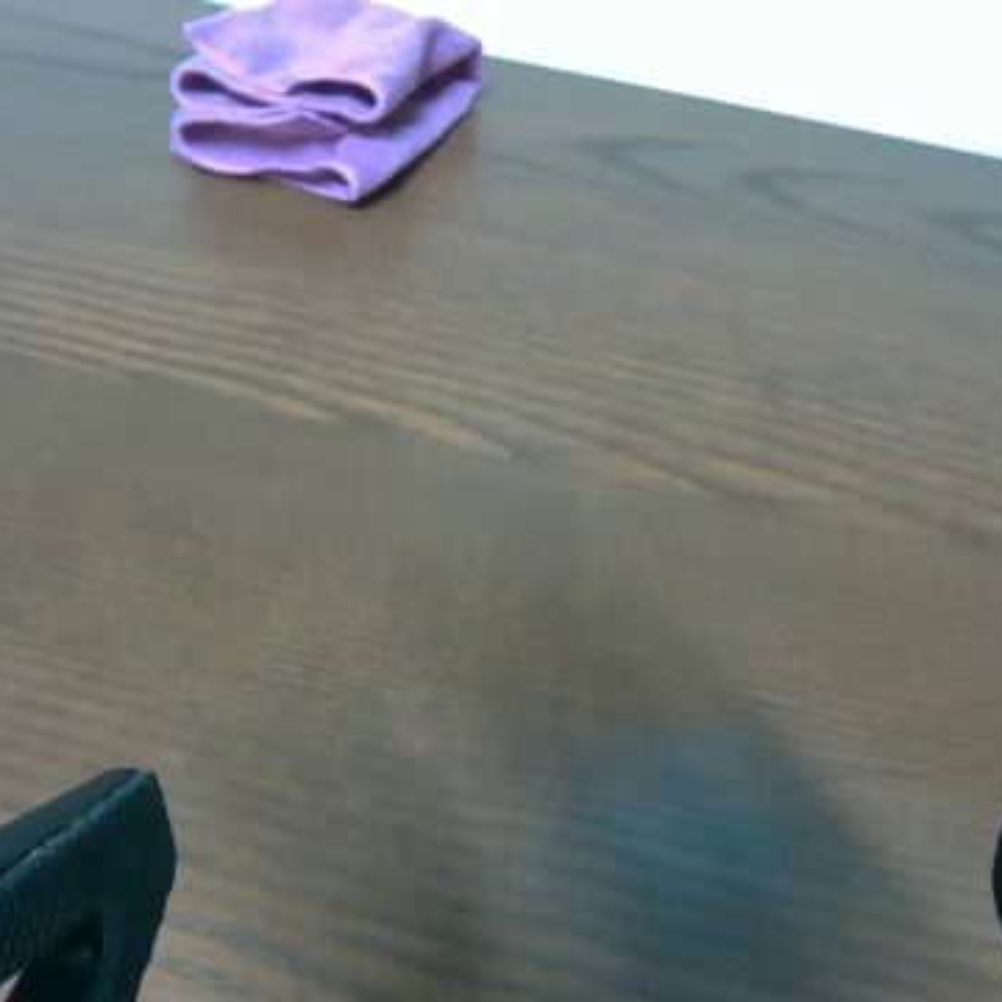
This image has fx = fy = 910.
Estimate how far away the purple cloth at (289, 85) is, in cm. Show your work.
Actual size ≈ 12.9 cm
Opposite edges: (185, 61), (453, 124)
Apparent size = √((453 − 185)² + (124 − 61)²) = 275 px
Depth = focal length × actual size / apparent size = 910 × 12.9 / 275 = 42.7 cm
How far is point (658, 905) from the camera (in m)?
0.223
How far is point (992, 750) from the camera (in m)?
0.267
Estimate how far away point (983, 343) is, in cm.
41.8
